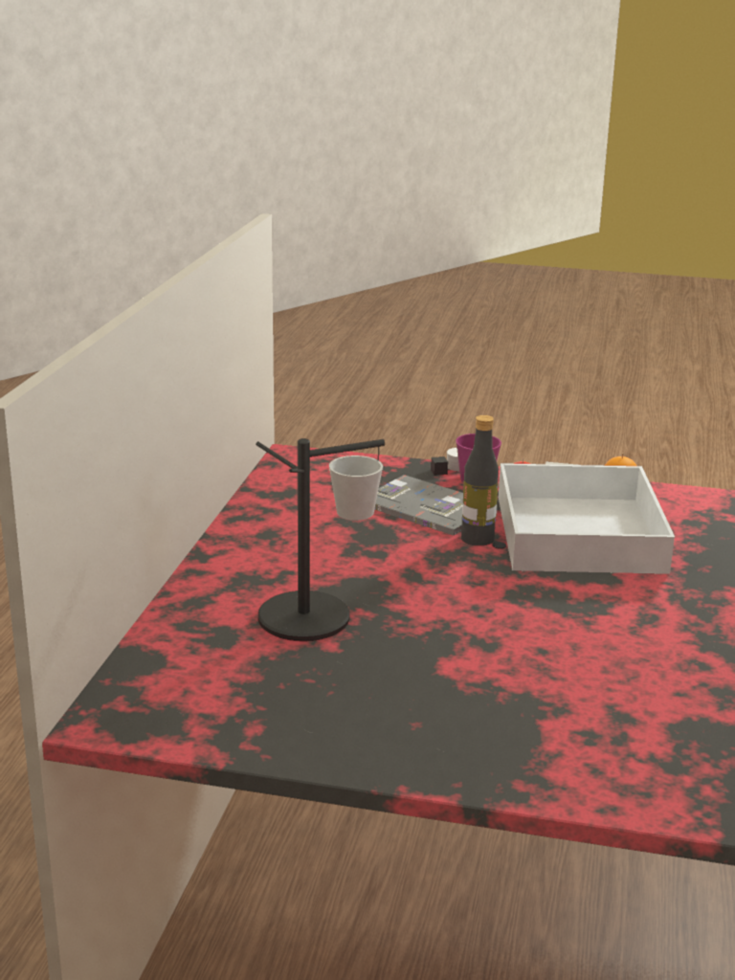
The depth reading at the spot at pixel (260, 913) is 2.4m.
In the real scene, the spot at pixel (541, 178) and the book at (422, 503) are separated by 5.0m, point to point.
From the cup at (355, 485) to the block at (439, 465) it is 0.7m.
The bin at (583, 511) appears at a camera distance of 2.4m.
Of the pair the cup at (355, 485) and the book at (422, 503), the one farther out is the book.
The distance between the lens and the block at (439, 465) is 2.6m.
